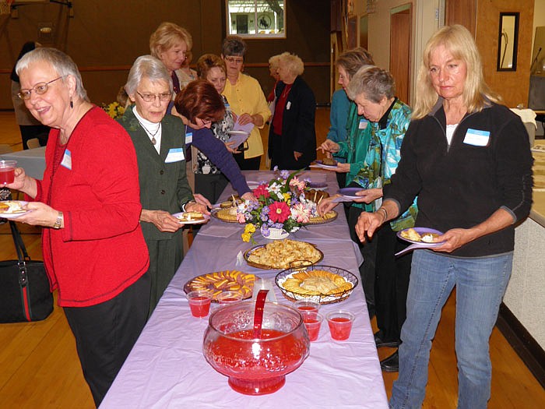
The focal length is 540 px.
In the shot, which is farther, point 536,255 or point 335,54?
point 335,54

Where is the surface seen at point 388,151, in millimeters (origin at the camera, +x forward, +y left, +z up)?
(2637, -569, 260)

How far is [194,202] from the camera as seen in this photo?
2.53 metres

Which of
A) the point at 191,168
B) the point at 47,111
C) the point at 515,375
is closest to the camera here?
the point at 47,111

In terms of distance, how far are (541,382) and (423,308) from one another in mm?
1090

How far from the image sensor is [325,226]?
112 inches

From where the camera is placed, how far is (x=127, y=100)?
124 inches

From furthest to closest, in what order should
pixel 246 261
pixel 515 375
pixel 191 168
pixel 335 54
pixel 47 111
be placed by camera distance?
pixel 335 54, pixel 191 168, pixel 515 375, pixel 246 261, pixel 47 111

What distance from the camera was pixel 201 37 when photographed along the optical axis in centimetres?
1548

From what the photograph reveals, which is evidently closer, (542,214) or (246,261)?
(246,261)

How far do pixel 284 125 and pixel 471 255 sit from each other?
365cm

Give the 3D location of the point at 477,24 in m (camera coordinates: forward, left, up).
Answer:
(4.11, -1.57, 1.38)

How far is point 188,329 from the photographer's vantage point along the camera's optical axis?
1.74 meters

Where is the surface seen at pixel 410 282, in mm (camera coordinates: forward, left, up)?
(2164, -558, -314)

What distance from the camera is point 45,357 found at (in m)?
3.09

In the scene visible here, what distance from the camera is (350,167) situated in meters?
3.28

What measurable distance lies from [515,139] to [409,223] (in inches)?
32.0

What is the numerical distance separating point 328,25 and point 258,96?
1190cm

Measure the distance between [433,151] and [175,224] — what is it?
1.05 m

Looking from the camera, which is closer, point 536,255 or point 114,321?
point 114,321

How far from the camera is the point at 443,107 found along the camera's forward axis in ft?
6.56

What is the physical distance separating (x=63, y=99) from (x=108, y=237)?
0.47 m

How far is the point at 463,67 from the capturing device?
1.86 meters
